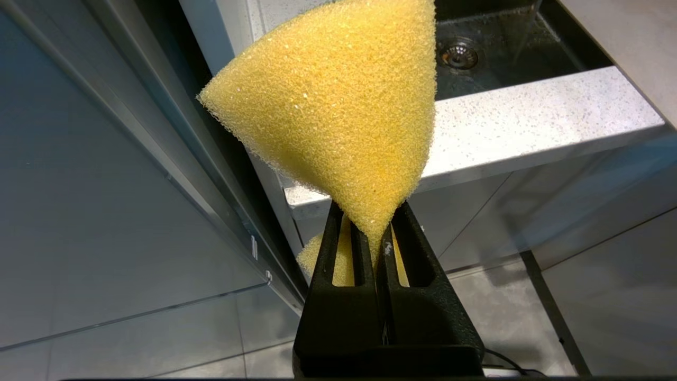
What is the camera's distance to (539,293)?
977 millimetres

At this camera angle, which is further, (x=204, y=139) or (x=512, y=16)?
(x=512, y=16)

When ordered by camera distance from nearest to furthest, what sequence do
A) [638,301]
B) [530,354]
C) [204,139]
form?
[204,139] < [638,301] < [530,354]

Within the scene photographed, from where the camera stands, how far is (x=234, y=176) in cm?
29.0

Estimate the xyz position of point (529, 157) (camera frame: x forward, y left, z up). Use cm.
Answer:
(40.4, -22.4, 4.5)

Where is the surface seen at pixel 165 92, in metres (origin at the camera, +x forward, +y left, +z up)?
(0.185, 0.094, 0.056)

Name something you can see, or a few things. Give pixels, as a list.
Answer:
- yellow sponge (338,106)

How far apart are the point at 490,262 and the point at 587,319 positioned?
24.7cm

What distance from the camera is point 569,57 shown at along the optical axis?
0.754 m

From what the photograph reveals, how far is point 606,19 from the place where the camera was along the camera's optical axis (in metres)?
0.493

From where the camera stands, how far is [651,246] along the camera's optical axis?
61.4 centimetres

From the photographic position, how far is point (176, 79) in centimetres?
19.6

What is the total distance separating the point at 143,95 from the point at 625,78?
558 millimetres

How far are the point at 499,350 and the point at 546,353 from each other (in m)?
0.126

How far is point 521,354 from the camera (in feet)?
3.054

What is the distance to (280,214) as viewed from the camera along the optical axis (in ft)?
1.294

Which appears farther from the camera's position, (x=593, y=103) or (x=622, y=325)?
(x=622, y=325)

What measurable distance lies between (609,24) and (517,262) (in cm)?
72.3
